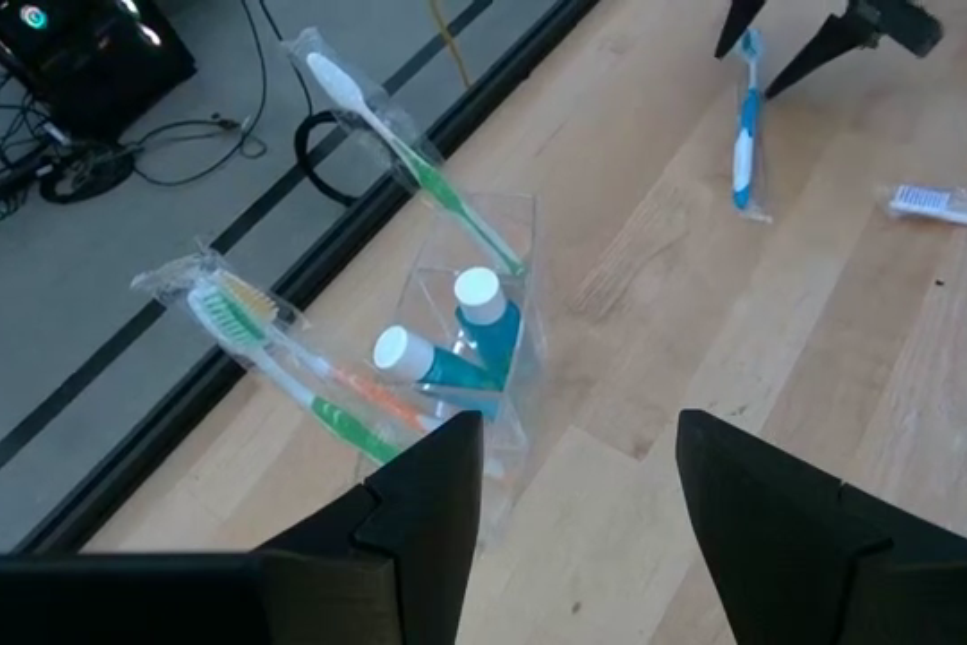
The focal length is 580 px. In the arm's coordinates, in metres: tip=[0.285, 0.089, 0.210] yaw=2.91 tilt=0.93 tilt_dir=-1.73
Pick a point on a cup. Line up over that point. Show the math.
Cup: pixel (486, 305)
Spot straight below the gripper: (591, 599)
Error right in the picture ~ -0.042 m
Error up in the picture ~ 0.117 m
Picture right, in the arm's axes = (cos(yaw), sin(yaw)) = (cos(2.91), sin(2.91)) = (-0.973, 0.230)
Picture up, in the arm's axes = (-sin(yaw), cos(yaw)) = (-0.230, -0.973)
Move = error right * picture right + error up * picture up = -0.042 * (-0.973, 0.230) + 0.117 * (-0.230, -0.973) = (0.014, -0.124) m
Target = tip + move = (0.285, 0.089) + (0.014, -0.124) = (0.299, -0.035) m
Distance to move = sqrt(0.014**2 + (-0.124)**2) = 0.125 m
Already lined up (within 0.02 m)? 0.125 >= 0.02, so no
